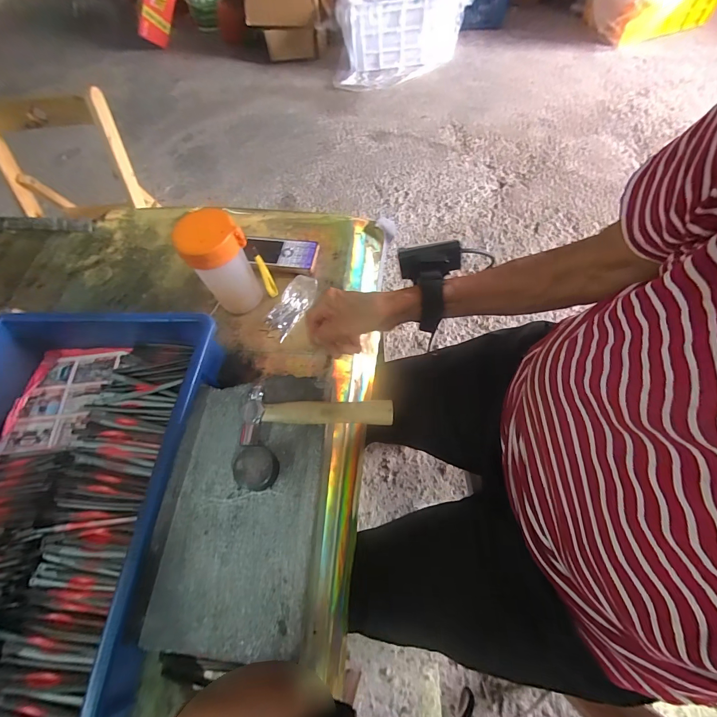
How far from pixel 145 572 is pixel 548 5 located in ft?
9.785

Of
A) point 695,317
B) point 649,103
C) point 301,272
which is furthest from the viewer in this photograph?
point 649,103

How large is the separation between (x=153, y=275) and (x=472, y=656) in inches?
25.18

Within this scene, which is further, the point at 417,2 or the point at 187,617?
the point at 417,2

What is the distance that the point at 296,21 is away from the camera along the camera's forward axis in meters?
1.754

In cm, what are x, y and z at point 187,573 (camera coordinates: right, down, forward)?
(-14.8, 18.6, 31.0)

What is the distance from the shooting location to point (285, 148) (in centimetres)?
155.2

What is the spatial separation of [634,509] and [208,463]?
0.346 metres

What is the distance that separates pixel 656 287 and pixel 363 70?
207.7 cm

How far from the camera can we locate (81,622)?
1.058 ft

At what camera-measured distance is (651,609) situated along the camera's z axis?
209 mm

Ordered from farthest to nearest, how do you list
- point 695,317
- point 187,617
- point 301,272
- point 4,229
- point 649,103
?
point 649,103 → point 4,229 → point 301,272 → point 187,617 → point 695,317

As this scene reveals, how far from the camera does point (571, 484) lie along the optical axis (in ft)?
0.899

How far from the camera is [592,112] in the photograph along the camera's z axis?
1.449 m

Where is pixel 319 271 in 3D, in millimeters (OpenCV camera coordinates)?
(-60, -132, 536)

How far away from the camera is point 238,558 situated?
31.2 cm

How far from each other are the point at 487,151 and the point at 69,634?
174.1 cm

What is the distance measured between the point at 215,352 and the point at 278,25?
213.5 cm

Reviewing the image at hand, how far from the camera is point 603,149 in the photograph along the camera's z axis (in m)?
1.347

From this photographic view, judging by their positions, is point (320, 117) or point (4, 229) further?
point (320, 117)

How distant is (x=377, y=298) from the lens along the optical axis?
1.219ft

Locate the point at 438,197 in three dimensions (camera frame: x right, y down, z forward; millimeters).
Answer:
(304, -616, 1336)

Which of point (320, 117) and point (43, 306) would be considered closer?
point (43, 306)
